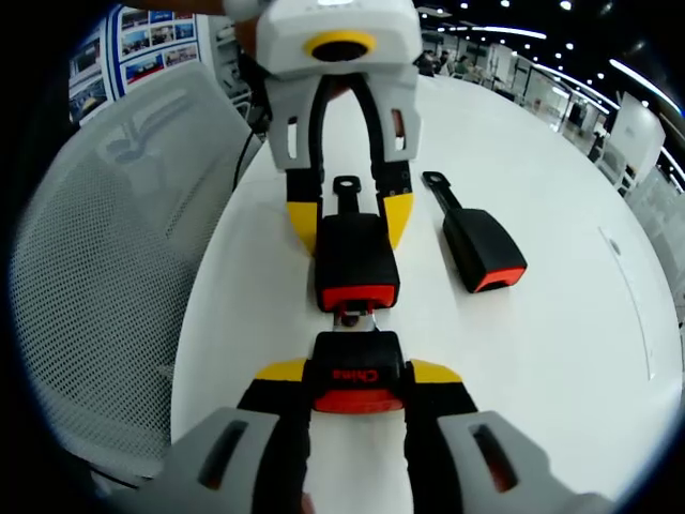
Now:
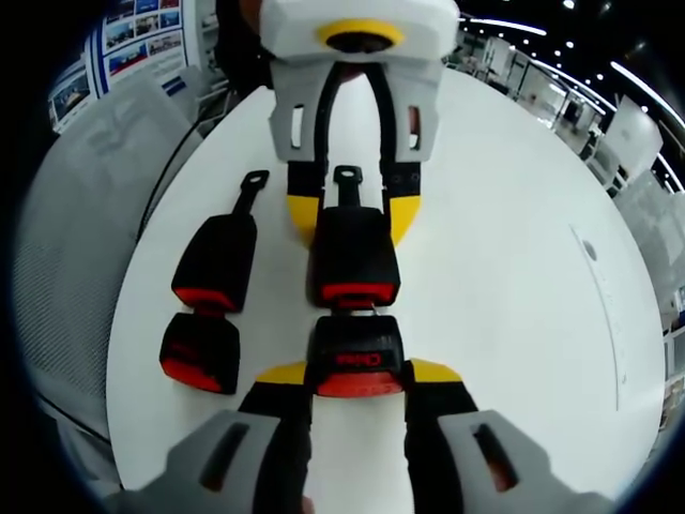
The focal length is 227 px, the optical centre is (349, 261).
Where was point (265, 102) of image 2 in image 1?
hidden
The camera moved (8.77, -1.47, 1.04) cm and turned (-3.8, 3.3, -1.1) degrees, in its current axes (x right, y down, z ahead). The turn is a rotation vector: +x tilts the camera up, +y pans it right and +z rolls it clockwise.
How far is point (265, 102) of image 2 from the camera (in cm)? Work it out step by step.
In image 1: hidden, so can't triangulate
Depth by eye ≈ 35.6 cm
